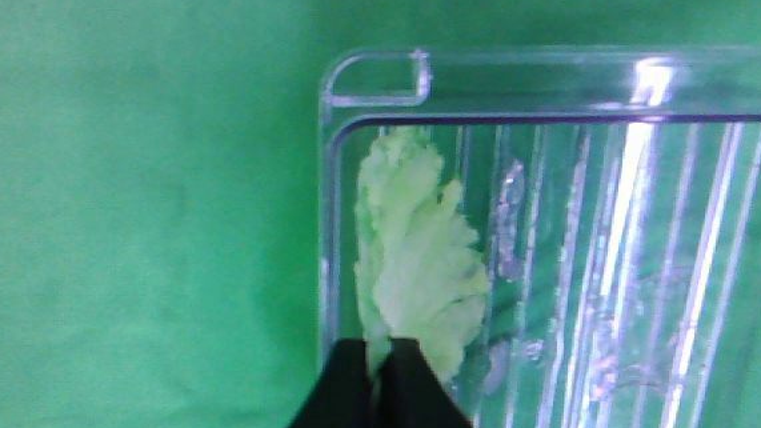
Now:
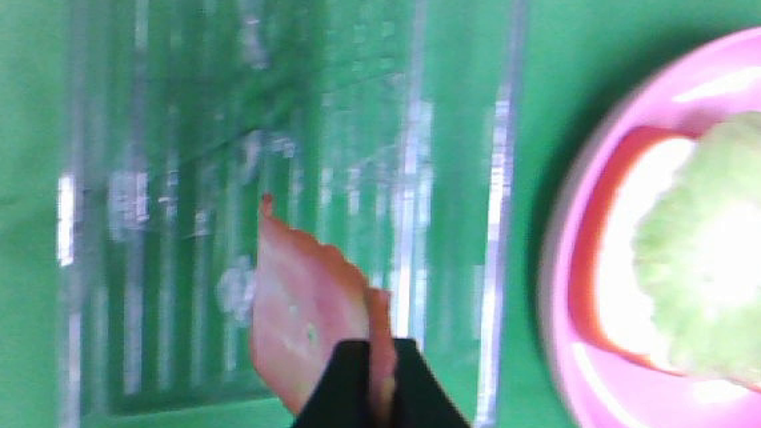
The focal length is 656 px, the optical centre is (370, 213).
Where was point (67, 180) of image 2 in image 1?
hidden
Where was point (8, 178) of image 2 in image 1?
[258, 393]
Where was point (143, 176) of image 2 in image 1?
hidden
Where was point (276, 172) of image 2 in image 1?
[522, 380]
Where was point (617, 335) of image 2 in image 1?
out of view
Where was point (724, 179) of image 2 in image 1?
out of view
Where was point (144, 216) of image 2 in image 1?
hidden
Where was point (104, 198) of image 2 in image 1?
hidden
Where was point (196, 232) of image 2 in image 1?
out of view
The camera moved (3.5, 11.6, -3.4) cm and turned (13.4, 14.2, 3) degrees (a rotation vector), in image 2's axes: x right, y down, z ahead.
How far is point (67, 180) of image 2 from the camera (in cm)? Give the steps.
Match in image 1: hidden, so can't triangulate
Depth ≈ 21.4 cm
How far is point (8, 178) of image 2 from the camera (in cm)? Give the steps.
Match in image 1: (258, 393)
Lens distortion: small
Without the rotation = (258, 393) rotated by (-13.4, -14.2, -3) degrees = (73, 609)
Shift in y = 609 - 178 = 431 px
Pixels from centre = 609 - 213 = 396 px
Depth = (focal length × move down - pixels from centre × move ahead) / shift = (656 × 11.6 - 396 × (-3.4)) / 431 = (7609.6 - (-1346.4)) / 431 = 8956 / 431 = 20.8 cm
